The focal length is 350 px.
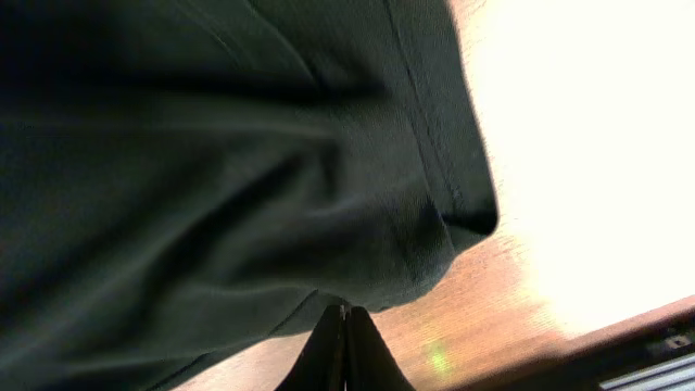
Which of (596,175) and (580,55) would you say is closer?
(580,55)

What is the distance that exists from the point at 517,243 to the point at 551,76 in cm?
8.5

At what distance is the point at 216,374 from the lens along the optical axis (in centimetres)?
23.3

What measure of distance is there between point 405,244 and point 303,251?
0.050 m

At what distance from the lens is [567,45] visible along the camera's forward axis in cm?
12.8

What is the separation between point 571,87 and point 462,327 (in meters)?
0.148

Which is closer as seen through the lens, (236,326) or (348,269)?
(348,269)

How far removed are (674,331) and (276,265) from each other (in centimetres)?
25.1

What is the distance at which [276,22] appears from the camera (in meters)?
0.119

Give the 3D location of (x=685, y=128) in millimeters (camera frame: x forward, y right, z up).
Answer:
(148, 145, 28)

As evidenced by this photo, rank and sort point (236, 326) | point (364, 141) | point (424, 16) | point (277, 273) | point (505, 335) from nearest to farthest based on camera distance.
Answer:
1. point (424, 16)
2. point (364, 141)
3. point (277, 273)
4. point (236, 326)
5. point (505, 335)

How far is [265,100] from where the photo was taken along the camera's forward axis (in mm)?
133

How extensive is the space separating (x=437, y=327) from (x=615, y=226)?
11.0 cm

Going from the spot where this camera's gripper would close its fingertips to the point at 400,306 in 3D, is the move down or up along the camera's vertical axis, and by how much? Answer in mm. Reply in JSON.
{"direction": "down", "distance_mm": 30}

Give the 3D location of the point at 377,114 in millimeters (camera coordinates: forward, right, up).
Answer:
(137, 13, 31)

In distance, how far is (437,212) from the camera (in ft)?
0.540

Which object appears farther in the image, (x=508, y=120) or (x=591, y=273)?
(x=591, y=273)

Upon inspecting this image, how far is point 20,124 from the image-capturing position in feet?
0.440

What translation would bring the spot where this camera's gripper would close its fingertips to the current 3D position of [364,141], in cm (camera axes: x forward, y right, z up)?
(4.7, 0.8, 5.6)

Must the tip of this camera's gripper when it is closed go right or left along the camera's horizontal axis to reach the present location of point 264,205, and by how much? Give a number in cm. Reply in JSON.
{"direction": "left", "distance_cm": 3.5}

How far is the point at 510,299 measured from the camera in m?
0.203

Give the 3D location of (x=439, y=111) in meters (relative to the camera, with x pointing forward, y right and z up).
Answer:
(0.140, 0.038, 0.033)

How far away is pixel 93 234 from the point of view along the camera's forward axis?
16.1 cm

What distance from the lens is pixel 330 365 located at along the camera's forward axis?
0.062m

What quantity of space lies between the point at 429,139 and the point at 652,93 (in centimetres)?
9.0

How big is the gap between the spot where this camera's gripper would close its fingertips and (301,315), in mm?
111

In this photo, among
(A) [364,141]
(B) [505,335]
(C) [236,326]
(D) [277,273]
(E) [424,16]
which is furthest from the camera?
(B) [505,335]
